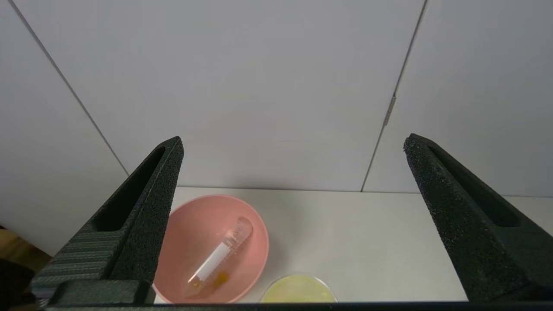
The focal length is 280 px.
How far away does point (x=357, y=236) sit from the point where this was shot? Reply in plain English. Point (x=357, y=236) appears at a camera distance of 43.1 centimeters.
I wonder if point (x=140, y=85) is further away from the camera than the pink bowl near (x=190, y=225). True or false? false
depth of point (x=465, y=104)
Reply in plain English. The camera sees point (x=465, y=104) at a depth of 33.6 centimeters.
